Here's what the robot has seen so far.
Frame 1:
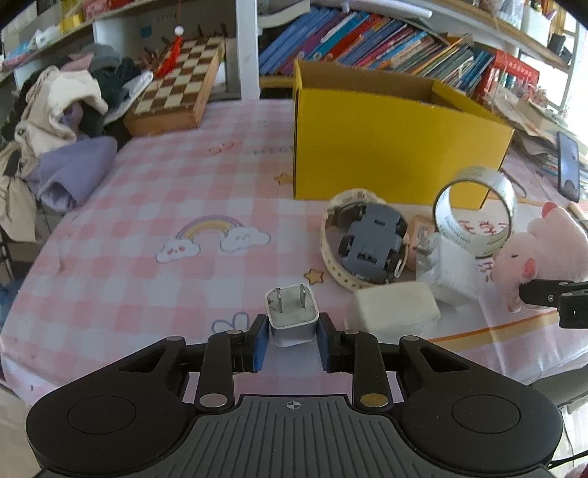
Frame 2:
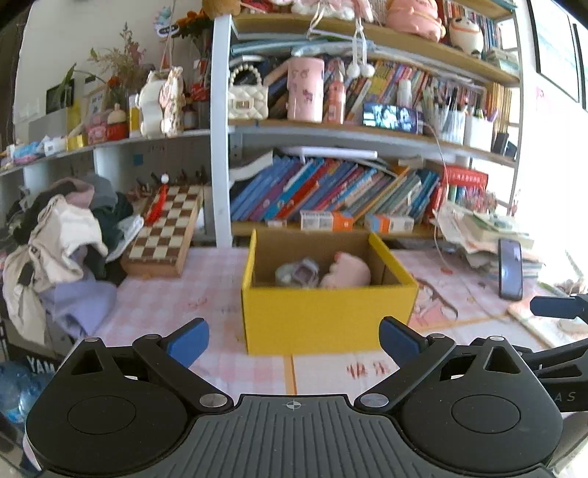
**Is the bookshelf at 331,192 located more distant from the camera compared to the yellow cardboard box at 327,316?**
yes

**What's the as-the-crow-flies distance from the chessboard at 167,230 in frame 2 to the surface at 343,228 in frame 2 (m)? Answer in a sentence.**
The distance of the chessboard at 167,230 in frame 2 from the surface at 343,228 in frame 2 is about 0.440 m.

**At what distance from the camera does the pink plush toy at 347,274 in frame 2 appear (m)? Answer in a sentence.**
The camera sees the pink plush toy at 347,274 in frame 2 at a depth of 0.465 m.

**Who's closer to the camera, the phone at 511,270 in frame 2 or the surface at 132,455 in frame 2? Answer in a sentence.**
Comparing how far the phone at 511,270 in frame 2 and the surface at 132,455 in frame 2 are from the camera, the nearer is the surface at 132,455 in frame 2.

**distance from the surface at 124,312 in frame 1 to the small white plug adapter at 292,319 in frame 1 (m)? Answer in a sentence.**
The 3D distance between the surface at 124,312 in frame 1 and the small white plug adapter at 292,319 in frame 1 comes to 0.139 m.

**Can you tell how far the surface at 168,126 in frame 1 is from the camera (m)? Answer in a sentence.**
By my estimate, the surface at 168,126 in frame 1 is 0.394 m from the camera.

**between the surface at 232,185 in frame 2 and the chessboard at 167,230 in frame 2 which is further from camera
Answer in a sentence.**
When the surface at 232,185 in frame 2 and the chessboard at 167,230 in frame 2 are compared by camera distance, the farther is the surface at 232,185 in frame 2.

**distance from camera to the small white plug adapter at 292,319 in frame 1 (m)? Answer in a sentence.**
The distance from the camera to the small white plug adapter at 292,319 in frame 1 is 0.135 m.

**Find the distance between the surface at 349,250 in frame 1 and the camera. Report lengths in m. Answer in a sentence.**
By my estimate, the surface at 349,250 in frame 1 is 0.182 m from the camera.

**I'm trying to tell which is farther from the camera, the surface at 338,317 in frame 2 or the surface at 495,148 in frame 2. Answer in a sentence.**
Depth comparison of the surface at 338,317 in frame 2 and the surface at 495,148 in frame 2: the farther is the surface at 495,148 in frame 2.

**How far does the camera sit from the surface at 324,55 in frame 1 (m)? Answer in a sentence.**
The depth of the surface at 324,55 in frame 1 is 0.505 m.

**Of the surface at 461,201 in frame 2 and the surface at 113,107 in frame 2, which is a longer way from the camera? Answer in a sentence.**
Seen from the camera, of the surface at 461,201 in frame 2 and the surface at 113,107 in frame 2 the further one is the surface at 461,201 in frame 2.

